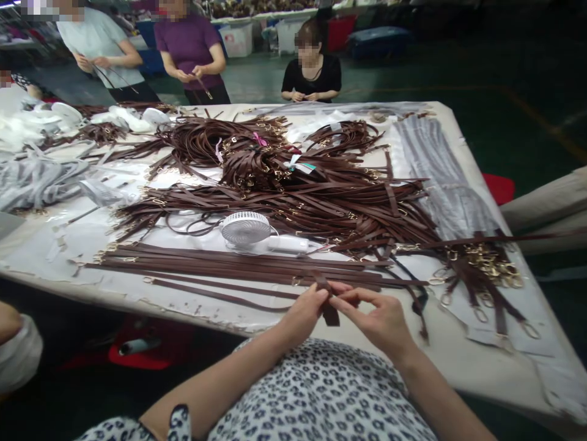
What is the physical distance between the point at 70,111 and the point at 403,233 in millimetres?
2802

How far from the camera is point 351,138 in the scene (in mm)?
1127

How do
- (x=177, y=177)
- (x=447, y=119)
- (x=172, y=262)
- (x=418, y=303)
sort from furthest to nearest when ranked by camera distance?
(x=447, y=119) → (x=177, y=177) → (x=172, y=262) → (x=418, y=303)

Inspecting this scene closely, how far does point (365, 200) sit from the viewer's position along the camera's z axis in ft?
2.761

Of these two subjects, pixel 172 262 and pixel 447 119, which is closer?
pixel 172 262

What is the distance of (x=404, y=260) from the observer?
28.69 inches

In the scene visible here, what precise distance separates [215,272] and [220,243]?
0.488ft

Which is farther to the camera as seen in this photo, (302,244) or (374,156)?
(374,156)

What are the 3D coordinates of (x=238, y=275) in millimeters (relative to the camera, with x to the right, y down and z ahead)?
(-205, 265, 676)

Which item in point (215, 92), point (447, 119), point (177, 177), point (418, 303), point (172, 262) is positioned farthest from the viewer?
point (215, 92)

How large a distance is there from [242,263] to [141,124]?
5.838 ft

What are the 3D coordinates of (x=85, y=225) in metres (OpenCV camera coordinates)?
(-1.060, 0.036, 0.853)

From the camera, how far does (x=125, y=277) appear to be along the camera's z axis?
65.9 cm

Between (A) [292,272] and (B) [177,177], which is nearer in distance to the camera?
(A) [292,272]

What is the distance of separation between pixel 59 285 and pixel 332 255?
106.7 centimetres

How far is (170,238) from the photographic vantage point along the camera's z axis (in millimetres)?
766

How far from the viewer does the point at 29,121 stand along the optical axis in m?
1.486

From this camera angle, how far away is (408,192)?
896mm

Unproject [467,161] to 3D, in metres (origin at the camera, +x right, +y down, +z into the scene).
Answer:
(0.884, -0.402, 1.130)

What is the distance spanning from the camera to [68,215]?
914 mm

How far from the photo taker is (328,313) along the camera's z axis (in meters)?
0.321

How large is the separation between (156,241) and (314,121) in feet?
4.558

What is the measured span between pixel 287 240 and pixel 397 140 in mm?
1072
